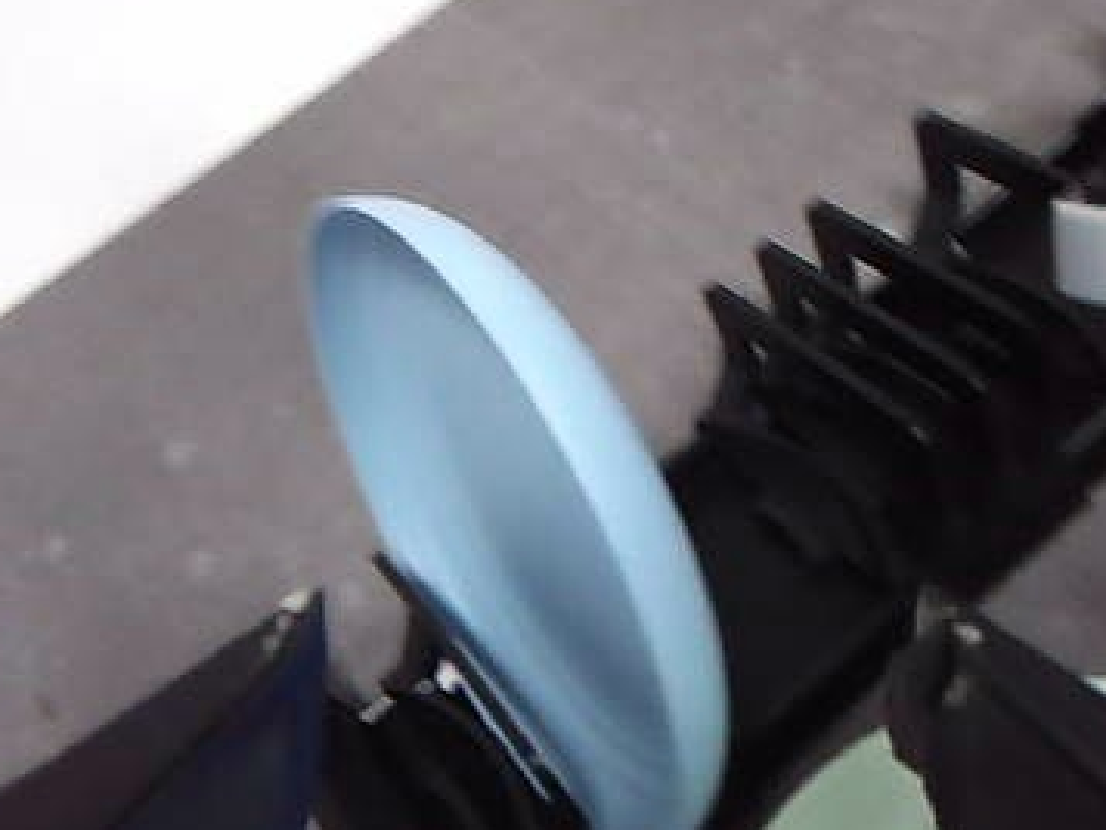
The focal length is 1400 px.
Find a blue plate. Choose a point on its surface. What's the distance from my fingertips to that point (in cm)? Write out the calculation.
Where the fingertips would meet: at (617, 638), depth ≈ 13.3 cm
Blue plate: at (515, 490), depth ≈ 42.6 cm
Forward = object depth - fingertip depth = 42.6 - 13.3 = 29.3 cm
Right of the fingertips ≈ -3.1 cm
Down from the fingertips ≈ 1.5 cm
Straight-line distance = √(forward² + right² + down²) = √(29.3² + (-3.1)² + 1.5²) = 29.5 cm
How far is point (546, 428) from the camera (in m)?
0.307
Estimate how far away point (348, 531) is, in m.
0.566
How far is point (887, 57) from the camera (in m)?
0.632
